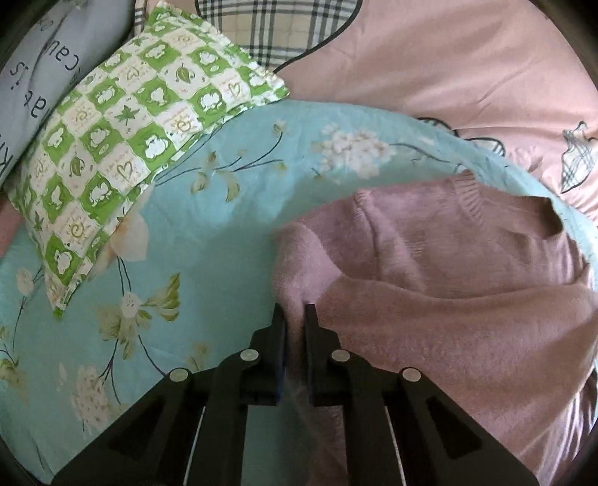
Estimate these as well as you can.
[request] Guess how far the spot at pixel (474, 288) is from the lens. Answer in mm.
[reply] 129
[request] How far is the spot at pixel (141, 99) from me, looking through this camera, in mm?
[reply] 157
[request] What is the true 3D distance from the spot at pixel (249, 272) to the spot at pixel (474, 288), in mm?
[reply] 162
